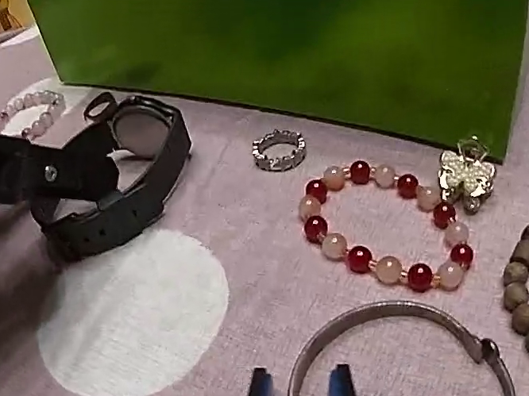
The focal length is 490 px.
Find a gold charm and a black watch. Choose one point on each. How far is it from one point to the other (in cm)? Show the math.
Gold charm: pixel (467, 177), depth ≈ 16.1 cm
Black watch: pixel (145, 127), depth ≈ 19.4 cm
Offset across the image ≈ 12.6 cm
Depth offset = 19.4 - 16.1 = 3.3 cm
Distance = √(offset across the image² + depth offset²) = √(12.6² + 3.3²) = 13.0 cm
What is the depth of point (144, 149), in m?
0.203
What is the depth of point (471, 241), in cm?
15.8
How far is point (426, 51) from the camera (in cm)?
16.0
